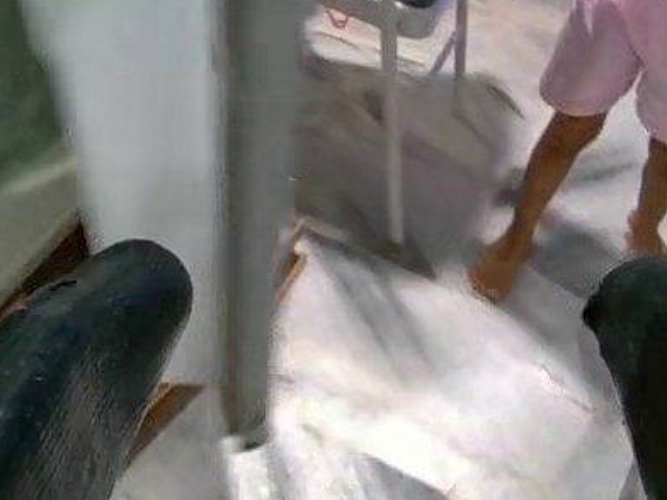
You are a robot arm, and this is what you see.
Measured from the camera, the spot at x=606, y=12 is 33.3 inches away.
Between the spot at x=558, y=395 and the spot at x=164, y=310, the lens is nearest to the spot at x=164, y=310.
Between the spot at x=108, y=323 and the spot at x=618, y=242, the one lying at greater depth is the spot at x=618, y=242.
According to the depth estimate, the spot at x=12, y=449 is 2.3 inches from the camera.
